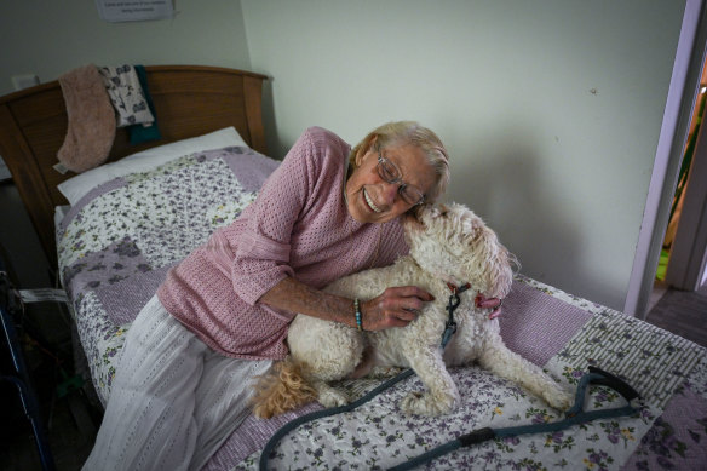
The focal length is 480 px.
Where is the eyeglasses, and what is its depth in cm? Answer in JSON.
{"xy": [395, 178], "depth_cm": 91.3}
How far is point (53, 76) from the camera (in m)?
1.631
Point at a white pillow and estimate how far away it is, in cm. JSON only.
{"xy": [147, 161], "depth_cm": 172.5}
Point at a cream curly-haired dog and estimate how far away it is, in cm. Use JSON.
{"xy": [417, 342], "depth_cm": 95.9}
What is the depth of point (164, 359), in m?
0.927
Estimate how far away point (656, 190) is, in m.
1.095
